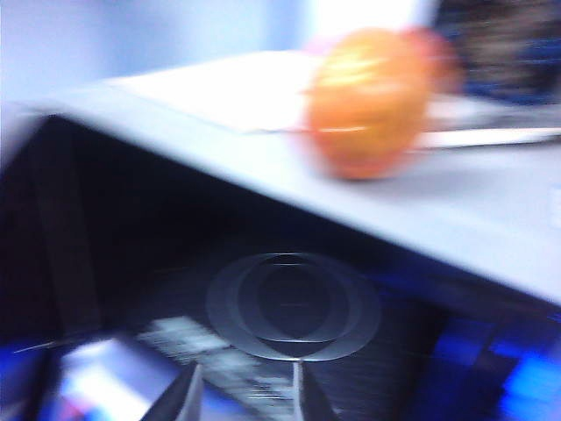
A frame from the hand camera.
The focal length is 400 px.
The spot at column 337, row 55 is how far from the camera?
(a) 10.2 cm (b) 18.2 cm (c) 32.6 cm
b
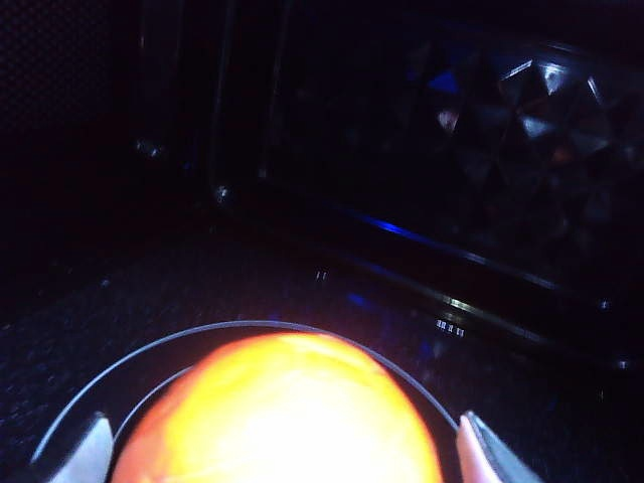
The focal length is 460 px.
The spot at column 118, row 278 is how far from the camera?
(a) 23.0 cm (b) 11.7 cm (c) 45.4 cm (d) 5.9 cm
a
